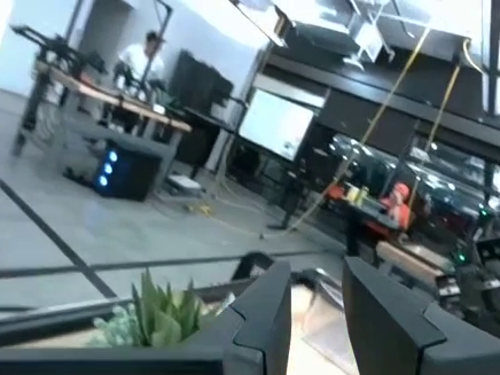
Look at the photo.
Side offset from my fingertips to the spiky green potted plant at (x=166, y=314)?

left: 101 mm

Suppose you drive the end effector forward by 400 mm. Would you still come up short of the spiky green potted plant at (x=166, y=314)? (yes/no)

no

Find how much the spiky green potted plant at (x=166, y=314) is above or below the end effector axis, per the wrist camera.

down: 122 mm

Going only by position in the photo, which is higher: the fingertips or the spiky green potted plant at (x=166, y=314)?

the fingertips

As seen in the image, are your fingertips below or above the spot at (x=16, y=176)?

below

